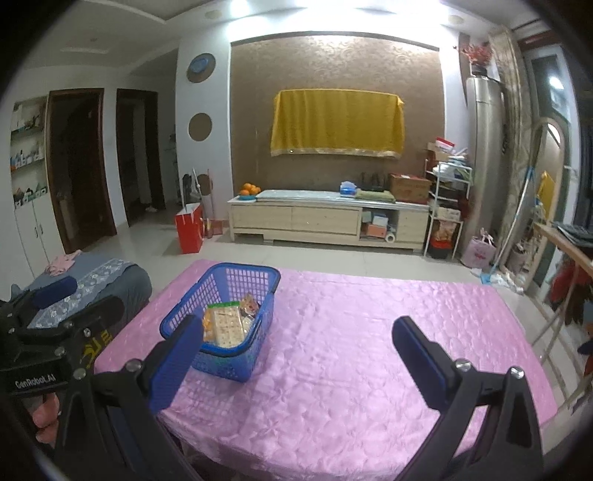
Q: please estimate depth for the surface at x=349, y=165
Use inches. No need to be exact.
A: Somewhere near 73 in.
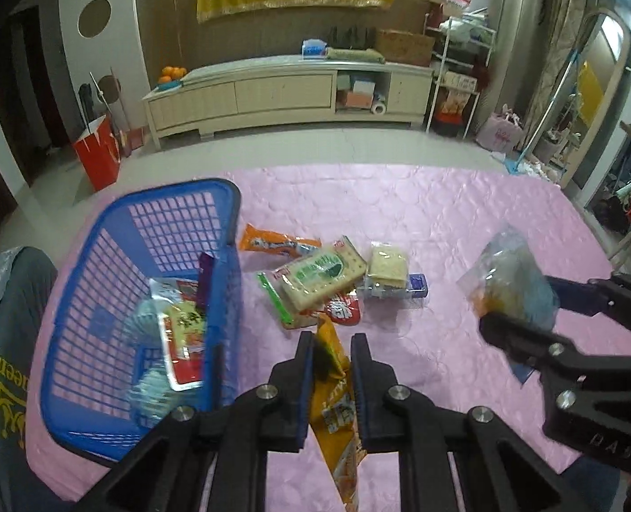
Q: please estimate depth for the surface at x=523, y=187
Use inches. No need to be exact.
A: Somewhere near 18 in.
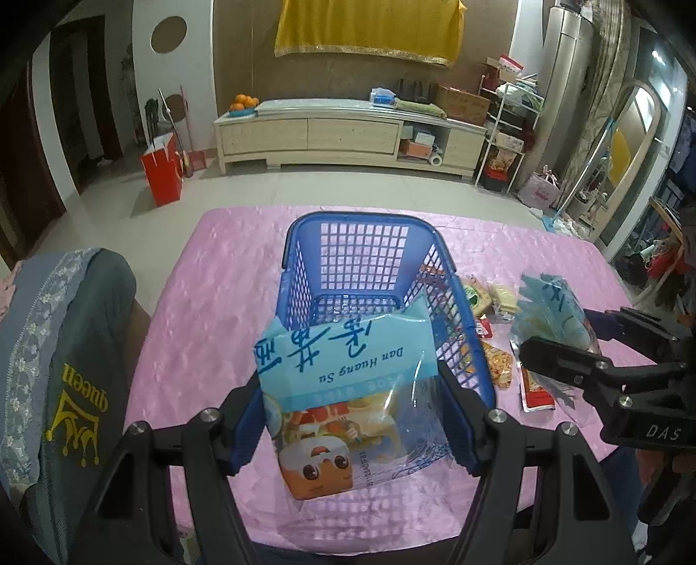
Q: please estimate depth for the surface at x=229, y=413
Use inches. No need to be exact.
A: Somewhere near 3 in.
